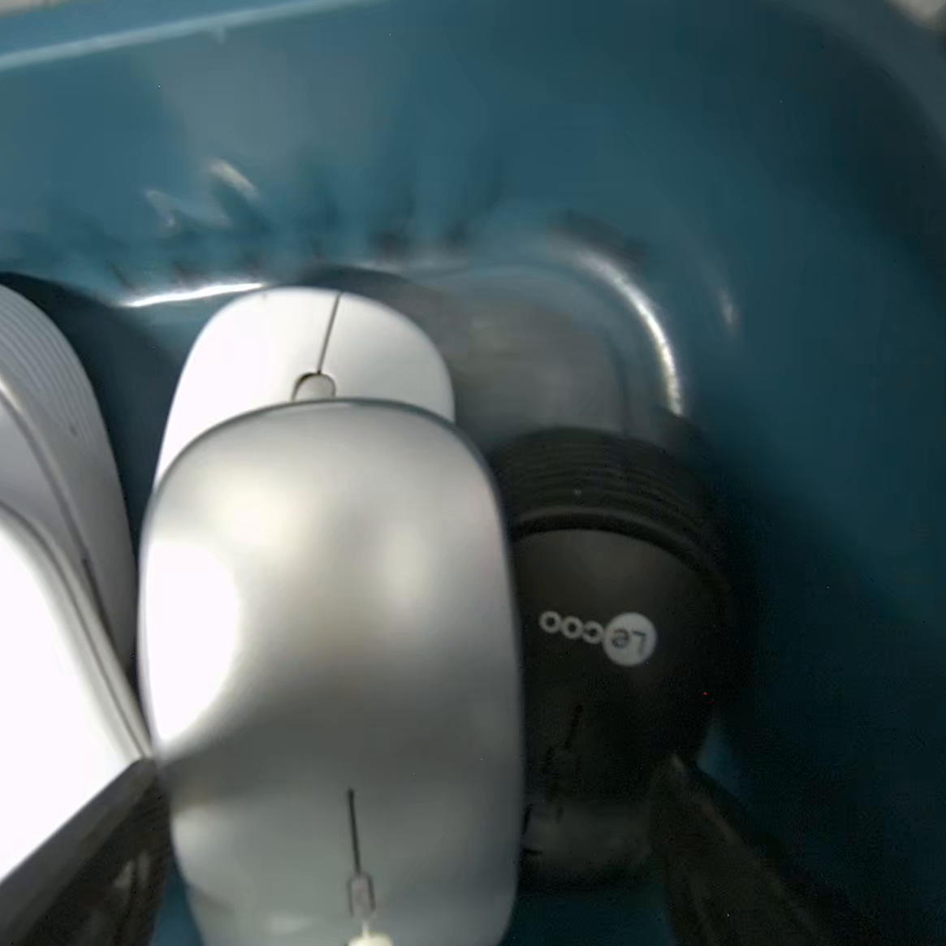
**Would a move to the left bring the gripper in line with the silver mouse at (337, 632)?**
yes

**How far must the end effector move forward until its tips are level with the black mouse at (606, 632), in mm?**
approx. 17 mm

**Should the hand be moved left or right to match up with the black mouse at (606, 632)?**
right

